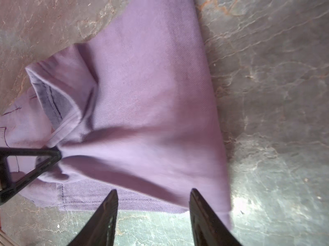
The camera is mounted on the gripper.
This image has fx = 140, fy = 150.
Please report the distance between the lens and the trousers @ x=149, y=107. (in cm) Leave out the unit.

14.8

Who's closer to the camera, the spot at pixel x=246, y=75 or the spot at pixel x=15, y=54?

spot at pixel x=246, y=75

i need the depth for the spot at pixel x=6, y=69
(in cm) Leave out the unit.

36.0

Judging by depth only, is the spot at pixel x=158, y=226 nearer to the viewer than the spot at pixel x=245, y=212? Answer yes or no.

no

